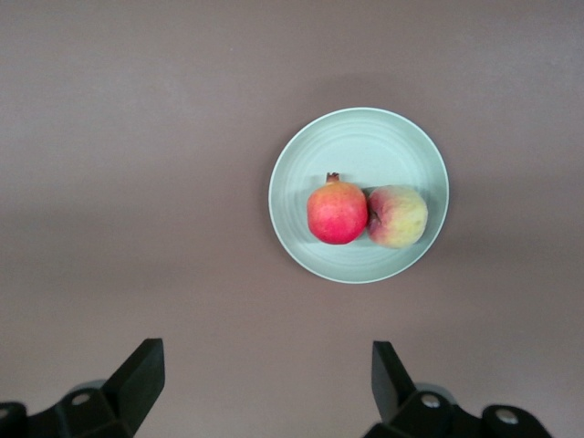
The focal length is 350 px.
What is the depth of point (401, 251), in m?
0.469
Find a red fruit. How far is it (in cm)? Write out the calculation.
Pixel: (335, 205)
Edge pixels: (316, 237), (357, 187)
Apparent size = √((357 - 316)² + (237 - 187)²) = 65 px
Physical size ≈ 7.7 cm
Depth = focal length · physical size / apparent size = 350 · 7.7 / 65 = 41.5 cm
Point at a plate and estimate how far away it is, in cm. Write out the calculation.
Pixel: (374, 146)
Edge pixels: (268, 195), (448, 195)
Apparent size = 448 - 268 = 180 px
Physical size ≈ 22.6 cm
Depth = focal length · physical size / apparent size = 350 · 22.6 / 180 = 43.9 cm
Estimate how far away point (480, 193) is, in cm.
46.1
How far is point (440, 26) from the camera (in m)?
0.417
